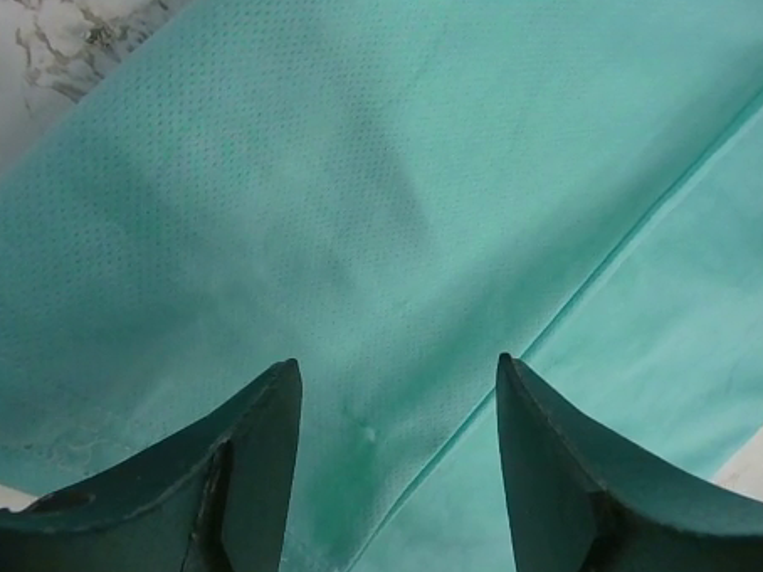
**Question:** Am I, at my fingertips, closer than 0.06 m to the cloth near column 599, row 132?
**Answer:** No

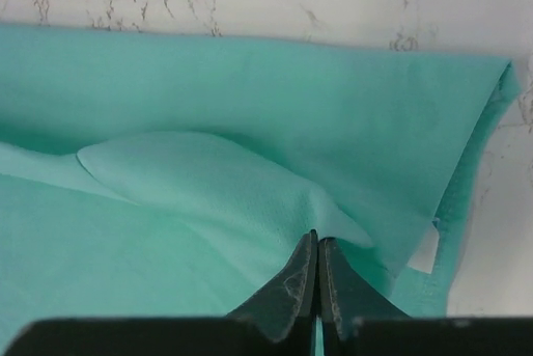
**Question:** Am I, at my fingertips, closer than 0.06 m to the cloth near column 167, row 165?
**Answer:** No

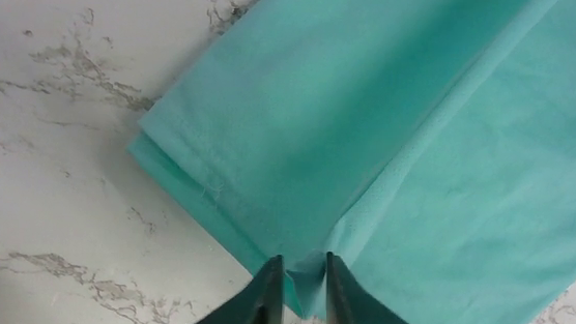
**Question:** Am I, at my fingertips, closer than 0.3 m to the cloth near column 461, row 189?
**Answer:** Yes

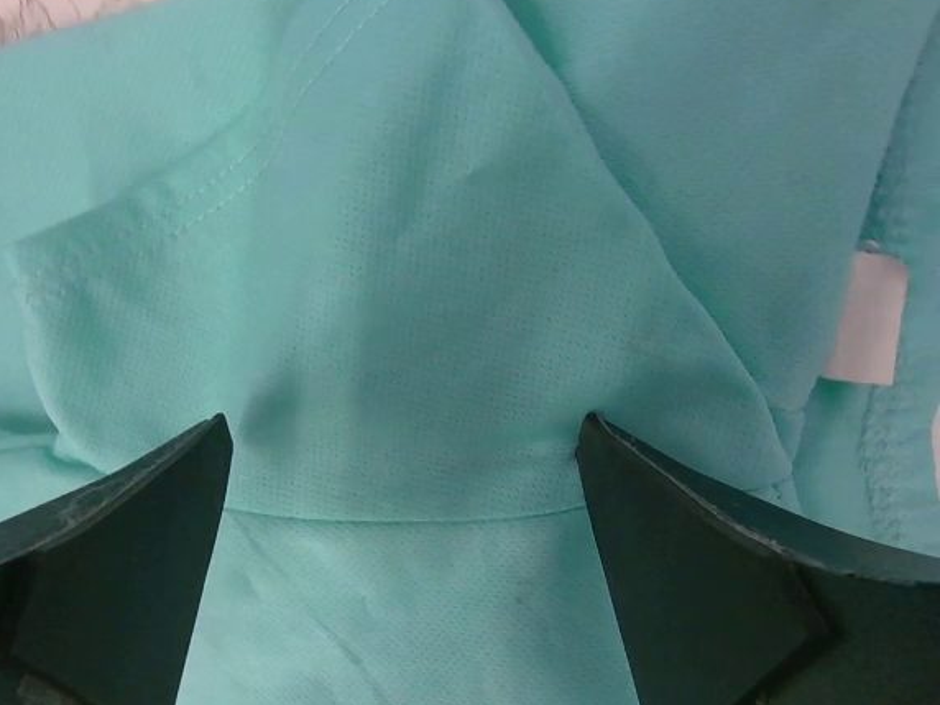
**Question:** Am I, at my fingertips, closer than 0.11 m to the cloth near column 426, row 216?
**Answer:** Yes

